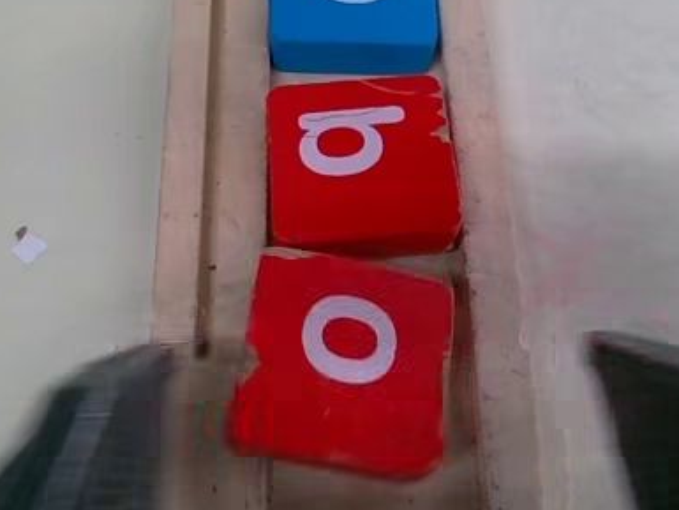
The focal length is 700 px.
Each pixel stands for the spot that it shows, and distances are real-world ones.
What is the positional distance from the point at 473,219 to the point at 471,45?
0.04 meters

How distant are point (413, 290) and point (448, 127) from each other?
0.122 ft

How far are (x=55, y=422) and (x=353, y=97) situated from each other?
8.0cm

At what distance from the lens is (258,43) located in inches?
5.42

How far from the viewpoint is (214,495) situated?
0.10 meters

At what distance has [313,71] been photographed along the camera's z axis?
5.40 inches

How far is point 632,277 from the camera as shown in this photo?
124 mm

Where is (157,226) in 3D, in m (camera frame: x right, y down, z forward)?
(-0.032, -0.005, 0.123)

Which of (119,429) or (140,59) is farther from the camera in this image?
(140,59)

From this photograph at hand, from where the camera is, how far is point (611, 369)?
0.303 ft

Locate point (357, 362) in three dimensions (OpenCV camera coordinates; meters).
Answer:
(0.003, 0.016, 0.103)

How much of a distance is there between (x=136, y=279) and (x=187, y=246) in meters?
0.01

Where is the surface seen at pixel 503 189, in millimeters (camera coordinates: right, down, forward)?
(29, -11, 126)

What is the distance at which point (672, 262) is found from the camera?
0.412 feet

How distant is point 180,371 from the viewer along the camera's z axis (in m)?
0.11

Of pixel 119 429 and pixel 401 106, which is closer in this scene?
pixel 119 429

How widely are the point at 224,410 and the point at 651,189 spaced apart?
8.8 centimetres

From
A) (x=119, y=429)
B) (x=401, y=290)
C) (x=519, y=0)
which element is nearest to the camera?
(x=119, y=429)

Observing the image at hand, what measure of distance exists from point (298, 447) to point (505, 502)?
1.27 inches

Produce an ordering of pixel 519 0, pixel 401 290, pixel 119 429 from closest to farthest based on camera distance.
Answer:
1. pixel 119 429
2. pixel 401 290
3. pixel 519 0

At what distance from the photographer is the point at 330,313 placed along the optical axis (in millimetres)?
107

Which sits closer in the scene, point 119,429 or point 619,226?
point 119,429

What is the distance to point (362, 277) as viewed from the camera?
110mm
